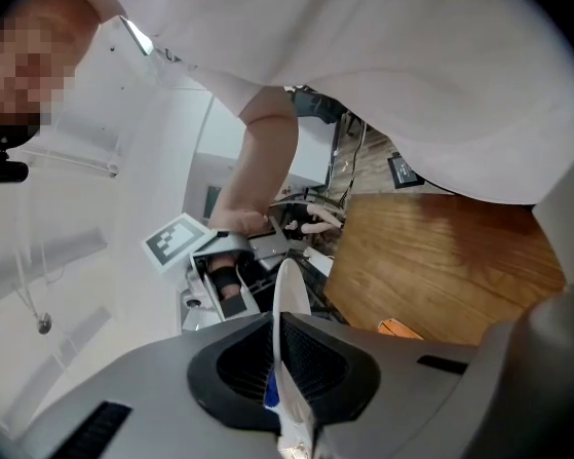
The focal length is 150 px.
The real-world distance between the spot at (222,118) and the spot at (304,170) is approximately 1.5 m.
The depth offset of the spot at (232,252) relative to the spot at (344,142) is -2.3 m.
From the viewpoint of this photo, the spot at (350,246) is 0.8 m away.
